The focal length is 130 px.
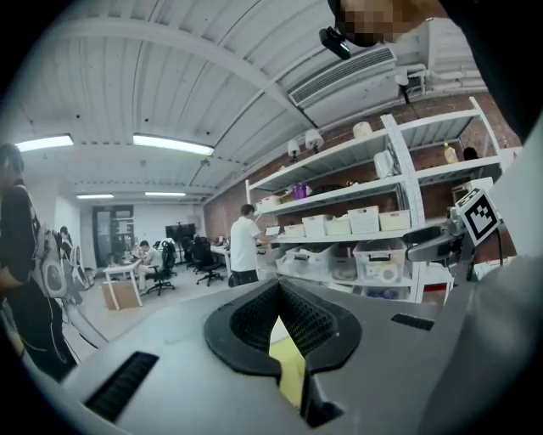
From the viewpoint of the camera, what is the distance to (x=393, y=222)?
0.788 metres

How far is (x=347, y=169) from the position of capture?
1541 mm

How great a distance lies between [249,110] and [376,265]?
2.383 meters

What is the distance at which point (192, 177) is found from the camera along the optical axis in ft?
10.898

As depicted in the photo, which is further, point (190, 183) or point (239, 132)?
point (190, 183)

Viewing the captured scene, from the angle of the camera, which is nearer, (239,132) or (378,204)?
(378,204)

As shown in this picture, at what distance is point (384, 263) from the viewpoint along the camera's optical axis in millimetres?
782

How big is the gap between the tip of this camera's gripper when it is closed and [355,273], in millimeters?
1217

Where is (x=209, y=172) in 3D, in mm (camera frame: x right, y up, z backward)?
(-1819, 1205, -3281)

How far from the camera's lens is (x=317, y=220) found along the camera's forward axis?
1.273 meters

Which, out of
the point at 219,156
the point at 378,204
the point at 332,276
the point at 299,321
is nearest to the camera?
the point at 299,321

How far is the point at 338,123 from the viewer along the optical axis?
4.751 feet

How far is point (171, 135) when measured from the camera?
1.574m

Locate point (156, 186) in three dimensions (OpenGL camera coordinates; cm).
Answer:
(-361.6, 89.6, -304.9)

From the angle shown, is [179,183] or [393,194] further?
[179,183]

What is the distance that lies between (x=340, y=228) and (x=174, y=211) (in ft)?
18.558

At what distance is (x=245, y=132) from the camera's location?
202.7 cm

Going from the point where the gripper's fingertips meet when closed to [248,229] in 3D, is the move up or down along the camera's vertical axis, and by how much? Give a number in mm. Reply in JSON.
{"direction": "down", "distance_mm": 110}

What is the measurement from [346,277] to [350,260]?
20.0 cm

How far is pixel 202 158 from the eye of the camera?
2498 mm

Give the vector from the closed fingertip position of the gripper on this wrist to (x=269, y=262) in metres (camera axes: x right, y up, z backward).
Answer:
(-0.084, -0.607, -1.649)

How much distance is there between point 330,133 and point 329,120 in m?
0.230

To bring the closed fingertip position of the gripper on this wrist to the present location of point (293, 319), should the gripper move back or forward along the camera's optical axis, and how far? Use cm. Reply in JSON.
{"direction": "back", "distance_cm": 2.8}

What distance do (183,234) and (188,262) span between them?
3.675 ft

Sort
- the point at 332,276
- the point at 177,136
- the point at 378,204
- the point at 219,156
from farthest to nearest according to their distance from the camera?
1. the point at 219,156
2. the point at 177,136
3. the point at 378,204
4. the point at 332,276

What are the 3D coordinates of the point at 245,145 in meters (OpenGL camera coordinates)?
(-0.598, 1.439, -2.407)

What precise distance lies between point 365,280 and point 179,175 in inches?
171.21
